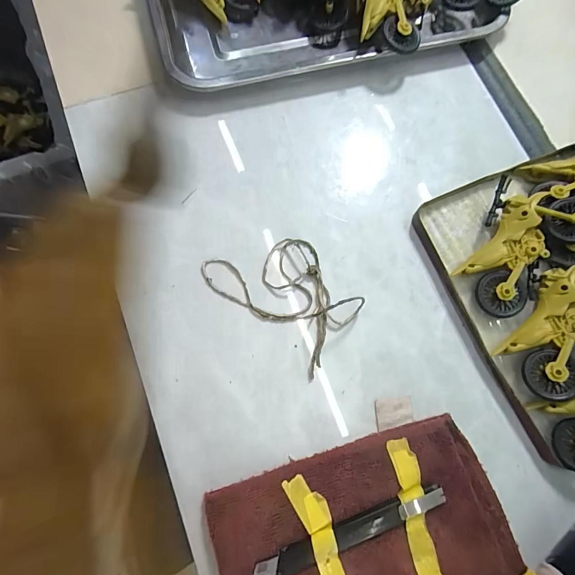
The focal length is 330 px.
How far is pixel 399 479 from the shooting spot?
234mm

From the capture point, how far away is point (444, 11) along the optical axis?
0.366 metres

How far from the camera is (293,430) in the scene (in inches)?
9.93

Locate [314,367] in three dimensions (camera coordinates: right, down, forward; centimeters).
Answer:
(2.1, 6.5, 26.3)

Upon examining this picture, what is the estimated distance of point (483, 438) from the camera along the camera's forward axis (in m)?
0.256

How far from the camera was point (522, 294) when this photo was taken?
26.8 cm

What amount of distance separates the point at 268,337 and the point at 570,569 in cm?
24.5

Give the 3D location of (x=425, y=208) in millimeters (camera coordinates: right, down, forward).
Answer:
(125, -70, 302)

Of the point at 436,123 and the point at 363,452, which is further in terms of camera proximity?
the point at 436,123

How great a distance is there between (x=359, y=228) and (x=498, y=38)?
25.8cm

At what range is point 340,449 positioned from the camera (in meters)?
0.244

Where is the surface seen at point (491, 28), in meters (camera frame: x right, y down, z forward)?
(0.207, -0.260, 0.345)

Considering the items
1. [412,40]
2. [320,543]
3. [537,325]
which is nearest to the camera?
[320,543]

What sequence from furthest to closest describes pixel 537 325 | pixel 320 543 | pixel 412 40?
pixel 412 40
pixel 537 325
pixel 320 543

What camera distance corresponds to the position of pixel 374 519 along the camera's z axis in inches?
8.88

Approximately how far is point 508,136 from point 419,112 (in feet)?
0.294

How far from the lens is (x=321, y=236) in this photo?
0.986 ft

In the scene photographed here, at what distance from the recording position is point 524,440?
0.835 ft

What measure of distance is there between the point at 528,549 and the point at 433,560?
70mm

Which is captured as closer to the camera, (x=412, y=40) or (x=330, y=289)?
(x=330, y=289)

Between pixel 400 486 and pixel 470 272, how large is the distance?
0.176m

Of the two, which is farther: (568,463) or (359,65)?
(359,65)

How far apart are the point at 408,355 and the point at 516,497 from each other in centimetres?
13.1
